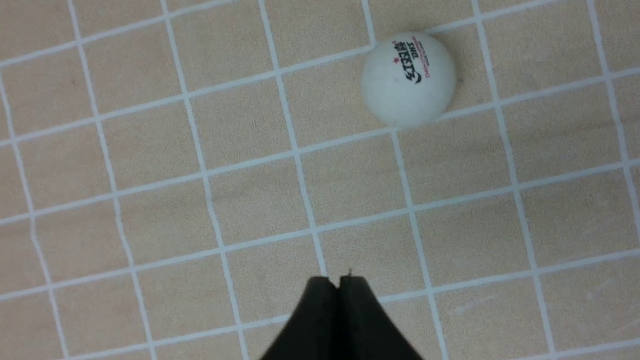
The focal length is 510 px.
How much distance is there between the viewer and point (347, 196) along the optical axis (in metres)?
0.244

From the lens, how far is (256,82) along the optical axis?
0.814 ft

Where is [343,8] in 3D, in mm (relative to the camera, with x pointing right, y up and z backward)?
(11, 80, -241)

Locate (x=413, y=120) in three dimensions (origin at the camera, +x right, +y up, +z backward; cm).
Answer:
(3.9, 2.5, -21.1)

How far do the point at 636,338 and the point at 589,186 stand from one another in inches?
2.80

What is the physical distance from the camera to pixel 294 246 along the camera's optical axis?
24.8 cm

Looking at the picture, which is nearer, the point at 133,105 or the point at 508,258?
the point at 508,258

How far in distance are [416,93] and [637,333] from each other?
0.148 metres

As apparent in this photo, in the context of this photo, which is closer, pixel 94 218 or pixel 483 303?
pixel 483 303

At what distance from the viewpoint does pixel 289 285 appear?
249mm

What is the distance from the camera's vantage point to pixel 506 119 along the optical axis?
0.232 metres

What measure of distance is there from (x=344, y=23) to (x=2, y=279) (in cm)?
21.9

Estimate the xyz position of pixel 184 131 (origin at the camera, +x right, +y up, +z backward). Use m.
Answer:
(-0.067, 0.024, -0.254)

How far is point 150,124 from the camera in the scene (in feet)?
0.841

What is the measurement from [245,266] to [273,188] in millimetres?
41

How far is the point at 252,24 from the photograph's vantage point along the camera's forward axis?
0.812 ft

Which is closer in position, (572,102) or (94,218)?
(572,102)

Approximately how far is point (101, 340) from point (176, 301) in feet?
0.150

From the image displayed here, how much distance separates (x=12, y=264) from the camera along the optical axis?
0.269 meters

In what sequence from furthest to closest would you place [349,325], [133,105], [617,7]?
[133,105] > [617,7] > [349,325]

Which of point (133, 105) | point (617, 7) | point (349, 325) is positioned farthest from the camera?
point (133, 105)

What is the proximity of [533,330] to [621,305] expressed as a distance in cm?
4.0

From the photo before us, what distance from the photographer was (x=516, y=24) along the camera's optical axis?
0.231m
